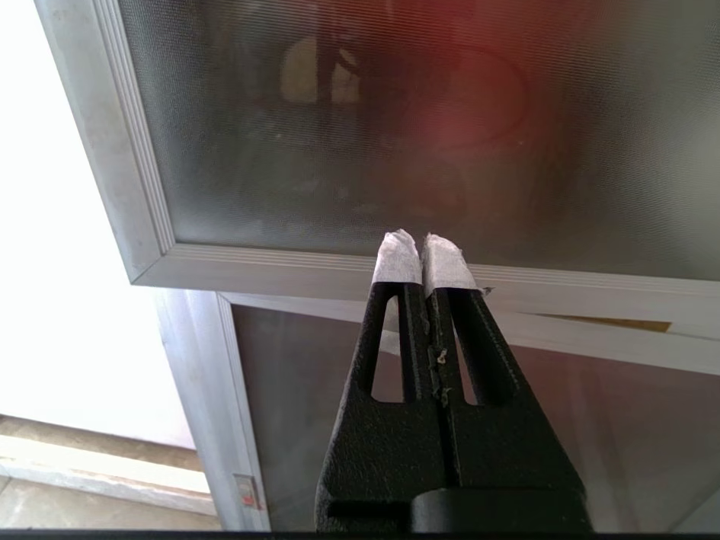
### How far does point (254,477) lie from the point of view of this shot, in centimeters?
54.7 cm

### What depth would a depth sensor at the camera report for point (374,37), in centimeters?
25.3 cm

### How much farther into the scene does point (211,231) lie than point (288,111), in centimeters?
6.6 cm

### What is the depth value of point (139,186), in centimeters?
31.5 cm

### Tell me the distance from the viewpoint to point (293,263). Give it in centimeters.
34.4 cm

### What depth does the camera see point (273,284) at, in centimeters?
35.2 cm

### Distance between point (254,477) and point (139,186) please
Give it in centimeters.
36.7 cm

